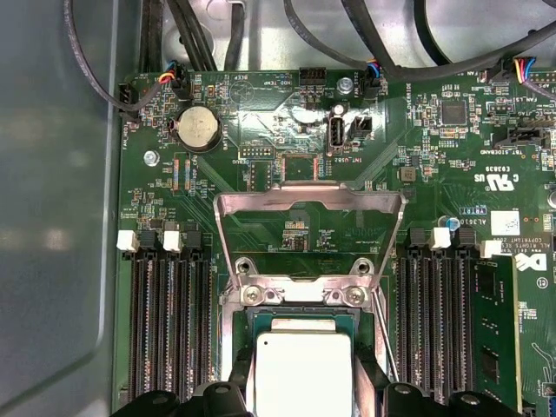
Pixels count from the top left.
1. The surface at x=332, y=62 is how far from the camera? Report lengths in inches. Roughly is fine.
7 in
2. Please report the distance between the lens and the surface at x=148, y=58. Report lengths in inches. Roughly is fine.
7 in
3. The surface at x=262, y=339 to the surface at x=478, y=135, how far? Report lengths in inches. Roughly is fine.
5 in
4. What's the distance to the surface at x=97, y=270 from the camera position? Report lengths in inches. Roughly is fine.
6 in
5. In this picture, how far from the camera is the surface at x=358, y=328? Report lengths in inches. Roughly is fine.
6 in
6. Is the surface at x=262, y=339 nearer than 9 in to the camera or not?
Yes
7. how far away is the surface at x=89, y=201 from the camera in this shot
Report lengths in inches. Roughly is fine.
6 in
